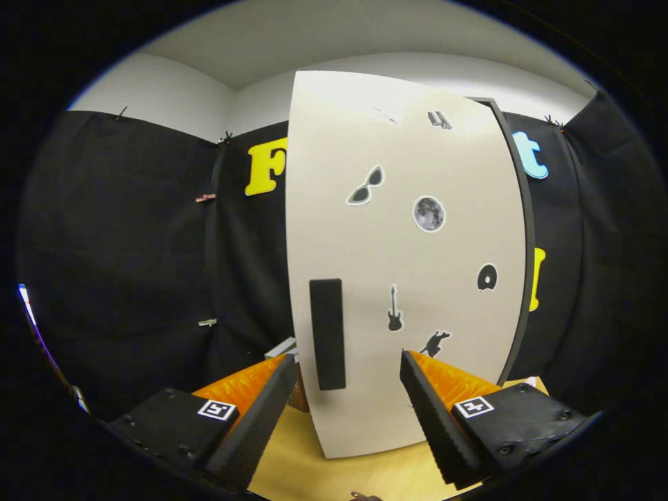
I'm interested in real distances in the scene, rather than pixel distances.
Query: What's the as-the-crow-flies distance from the spot at pixel (202, 326) to the spot at pixel (220, 369)?
Result: Around 269 millimeters.
Query: depth from camera for the spot at pixel (220, 369)
Result: Around 884 millimeters.
Query: distance camera the spot at pixel (214, 300)
Result: Around 961 millimeters.
